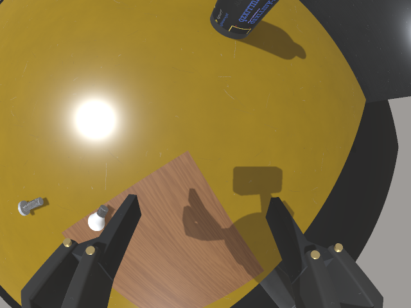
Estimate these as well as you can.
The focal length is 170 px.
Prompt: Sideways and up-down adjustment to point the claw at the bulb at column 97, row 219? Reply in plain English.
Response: Lining up the fingers on the bulb at column 97, row 219 means moving them 12.9cm to the left and 6.4cm down.

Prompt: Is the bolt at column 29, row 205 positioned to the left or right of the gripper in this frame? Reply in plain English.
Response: From the hand's current position, the bolt at column 29, row 205 is to the left.

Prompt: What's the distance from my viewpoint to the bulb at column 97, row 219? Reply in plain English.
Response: The bulb at column 97, row 219 has a depth from the camera of 16.1cm.

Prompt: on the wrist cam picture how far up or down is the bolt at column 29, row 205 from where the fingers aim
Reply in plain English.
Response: For the arm to point straight at the bolt at column 29, row 205, its up/down shift in the gripper's own frame is 5.0cm down.

